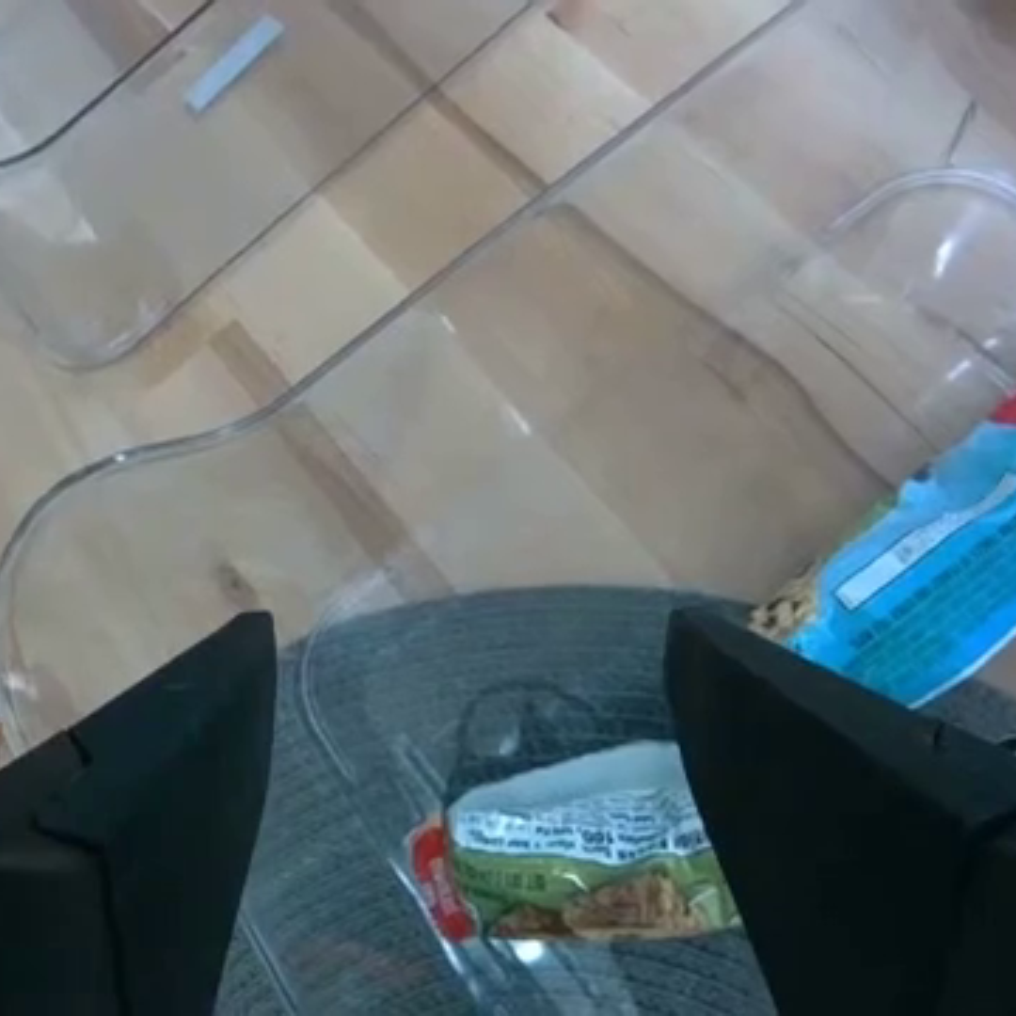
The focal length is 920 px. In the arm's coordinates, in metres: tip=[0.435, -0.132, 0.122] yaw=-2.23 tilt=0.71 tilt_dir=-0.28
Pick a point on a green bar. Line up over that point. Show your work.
Green bar: pixel (594, 845)
Where the gripper would land: (605, 720)
Gap right in the image ~ -0.001 m
Gap up in the image ~ -0.028 m
Image right, in the arm's axes = (cos(yaw), sin(yaw)) = (cos(-2.23), sin(-2.23)) = (-0.612, -0.790)
Image up, in the arm's axes = (-sin(yaw), cos(yaw)) = (0.790, -0.612)
Move = gap right * image right + gap up * image up = -0.001 * (-0.612, -0.790) + (-0.028) * (0.790, -0.612) = (-0.022, 0.018) m
Target = tip + move = (0.435, -0.132) + (-0.022, 0.018) = (0.413, -0.114) m
Length of the move = sqrt((-0.022)**2 + 0.018**2) = 0.028 m
Lined up already (within 0.02 m)? 0.028 >= 0.02, so no
